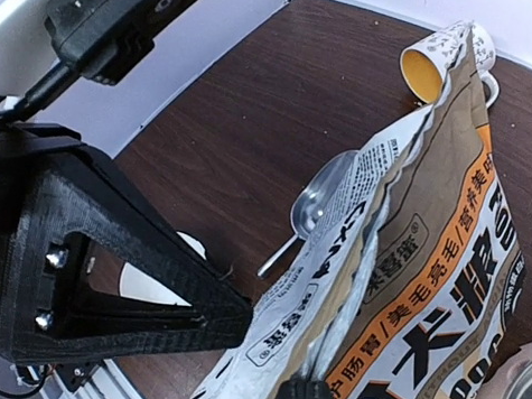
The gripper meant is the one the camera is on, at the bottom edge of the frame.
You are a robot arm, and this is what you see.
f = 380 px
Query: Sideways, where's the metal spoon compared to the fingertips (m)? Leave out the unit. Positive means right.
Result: 0.006
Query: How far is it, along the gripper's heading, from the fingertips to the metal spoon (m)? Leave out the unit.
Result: 0.328
